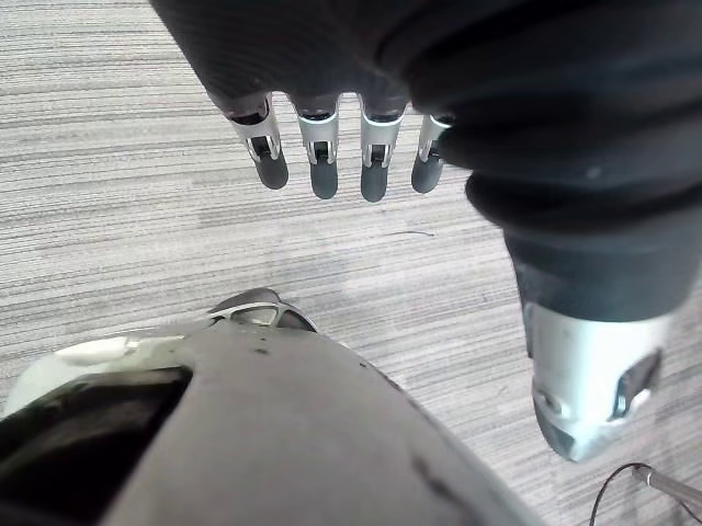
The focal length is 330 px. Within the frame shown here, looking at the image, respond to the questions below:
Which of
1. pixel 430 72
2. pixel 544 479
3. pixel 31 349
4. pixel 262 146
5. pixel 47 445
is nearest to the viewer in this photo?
pixel 430 72

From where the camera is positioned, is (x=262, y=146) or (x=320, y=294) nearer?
(x=262, y=146)

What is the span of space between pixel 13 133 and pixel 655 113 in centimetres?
68.4

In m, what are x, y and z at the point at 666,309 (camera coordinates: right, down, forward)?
(0.074, 0.009, 0.080)

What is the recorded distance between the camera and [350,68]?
0.09 meters

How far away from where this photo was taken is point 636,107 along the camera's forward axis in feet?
0.17

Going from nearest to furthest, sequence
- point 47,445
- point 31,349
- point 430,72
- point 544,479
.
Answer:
point 430,72 → point 47,445 → point 31,349 → point 544,479

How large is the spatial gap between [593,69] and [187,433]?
0.445 ft

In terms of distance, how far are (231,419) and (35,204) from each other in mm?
547

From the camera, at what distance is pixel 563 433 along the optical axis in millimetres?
102

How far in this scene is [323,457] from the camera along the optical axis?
10.3cm

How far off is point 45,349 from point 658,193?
0.64 m

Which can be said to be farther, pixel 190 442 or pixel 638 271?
pixel 190 442

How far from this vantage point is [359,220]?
557mm

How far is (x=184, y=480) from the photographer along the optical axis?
87mm

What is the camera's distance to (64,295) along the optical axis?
0.46 m

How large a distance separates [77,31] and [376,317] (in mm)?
616

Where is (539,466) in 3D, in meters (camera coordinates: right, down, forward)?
(0.310, 0.335, 0.580)

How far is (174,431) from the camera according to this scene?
109 millimetres

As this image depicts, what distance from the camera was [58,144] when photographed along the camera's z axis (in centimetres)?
46.3

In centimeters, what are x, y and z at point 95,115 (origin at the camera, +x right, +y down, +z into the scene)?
(-38.0, -22.8, 47.5)

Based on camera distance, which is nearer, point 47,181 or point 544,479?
point 47,181

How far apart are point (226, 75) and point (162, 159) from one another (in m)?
0.50
